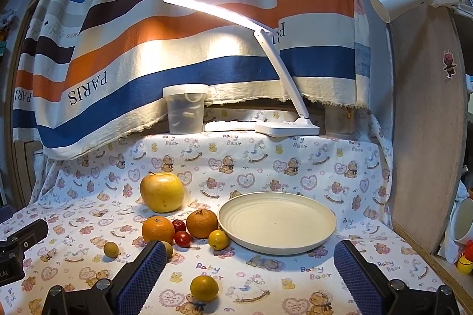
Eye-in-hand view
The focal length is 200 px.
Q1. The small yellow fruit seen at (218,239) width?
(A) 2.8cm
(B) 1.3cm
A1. A

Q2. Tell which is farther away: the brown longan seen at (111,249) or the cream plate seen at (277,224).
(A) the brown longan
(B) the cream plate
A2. B

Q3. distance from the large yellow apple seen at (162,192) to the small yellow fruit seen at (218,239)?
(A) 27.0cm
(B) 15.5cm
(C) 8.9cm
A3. B

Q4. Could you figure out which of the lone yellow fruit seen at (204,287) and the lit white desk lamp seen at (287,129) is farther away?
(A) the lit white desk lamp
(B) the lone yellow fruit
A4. A

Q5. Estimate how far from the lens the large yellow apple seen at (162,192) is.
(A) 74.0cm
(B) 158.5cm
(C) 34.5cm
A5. C

